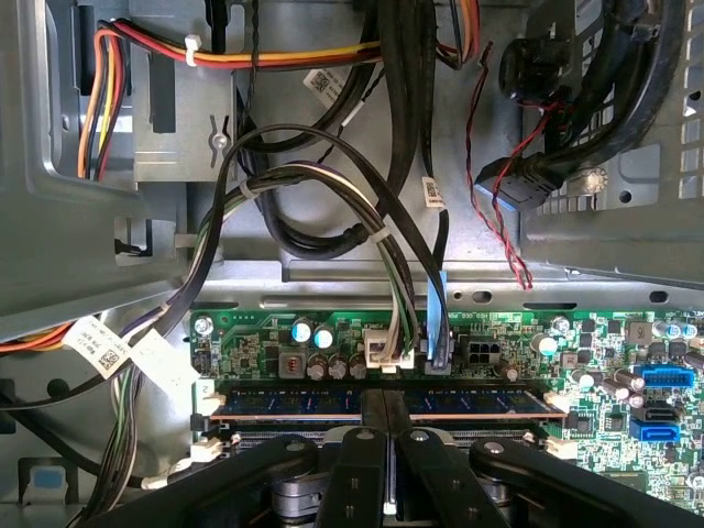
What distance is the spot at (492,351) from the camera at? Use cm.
That's 18.8 cm.

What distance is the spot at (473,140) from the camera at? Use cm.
That's 19.8 cm.

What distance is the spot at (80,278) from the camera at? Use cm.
That's 11.0 cm.

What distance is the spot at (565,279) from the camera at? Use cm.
That's 20.2 cm.

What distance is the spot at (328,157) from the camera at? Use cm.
That's 19.3 cm.

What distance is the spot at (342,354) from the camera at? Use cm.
That's 18.5 cm.

